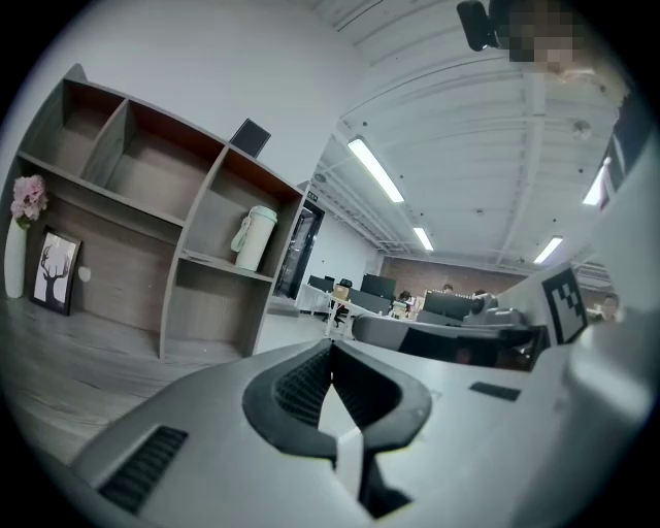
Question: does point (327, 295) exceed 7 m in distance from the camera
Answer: no

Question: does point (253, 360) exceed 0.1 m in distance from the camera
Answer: no

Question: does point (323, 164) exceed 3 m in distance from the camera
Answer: no

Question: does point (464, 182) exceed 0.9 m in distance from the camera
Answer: yes

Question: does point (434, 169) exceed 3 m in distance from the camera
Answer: no

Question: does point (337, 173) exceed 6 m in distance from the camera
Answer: no

